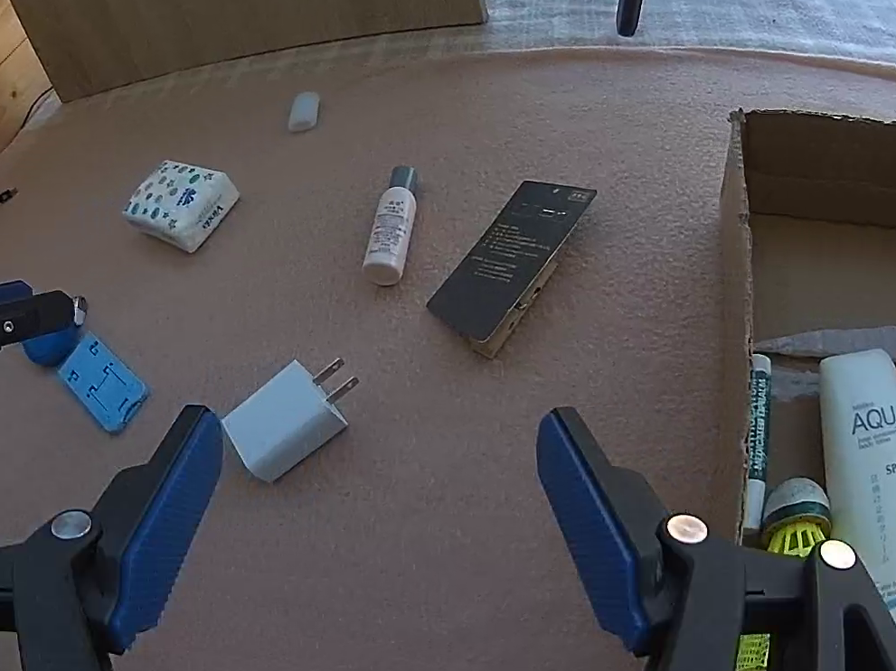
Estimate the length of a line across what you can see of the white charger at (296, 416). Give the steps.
Physical size ~ 3.7 cm
Edge pixels: (268, 381), (320, 445)
Size in pixels = sqrt((320 - 268)**2 + (445 - 381)**2) = 82 px
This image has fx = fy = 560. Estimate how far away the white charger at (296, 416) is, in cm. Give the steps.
Depth = focal length * physical size / size in pixels = 560 * 3.7 / 82 = 25.3 cm
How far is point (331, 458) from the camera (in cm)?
24.1
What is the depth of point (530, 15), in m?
0.397
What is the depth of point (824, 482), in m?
0.146
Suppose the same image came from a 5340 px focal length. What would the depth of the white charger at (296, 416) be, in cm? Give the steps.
Depth = focal length * physical size / size in pixels = 5340 * 3.7 / 82 = 241.0 cm
